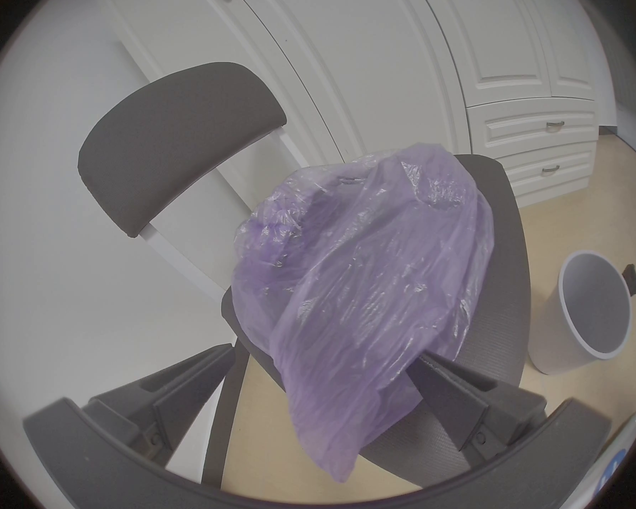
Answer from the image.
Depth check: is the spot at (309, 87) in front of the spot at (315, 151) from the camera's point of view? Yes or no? yes
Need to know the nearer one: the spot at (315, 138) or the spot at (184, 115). the spot at (184, 115)
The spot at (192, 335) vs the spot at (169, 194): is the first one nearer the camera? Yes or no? no
